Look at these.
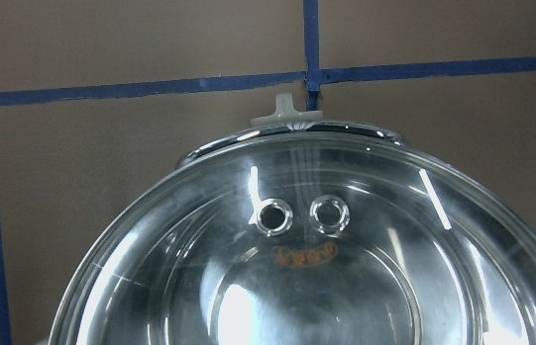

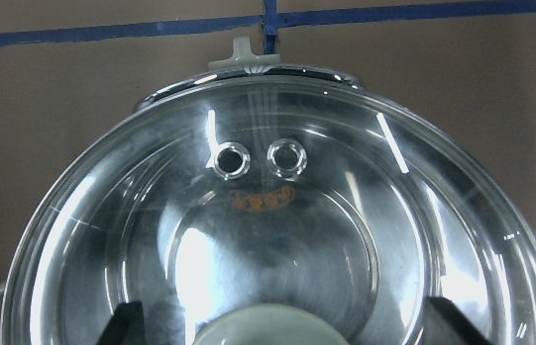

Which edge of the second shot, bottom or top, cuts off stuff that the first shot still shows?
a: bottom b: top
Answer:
b
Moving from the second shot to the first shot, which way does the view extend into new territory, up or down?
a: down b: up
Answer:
b
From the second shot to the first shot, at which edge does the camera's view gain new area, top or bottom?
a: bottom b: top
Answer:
b
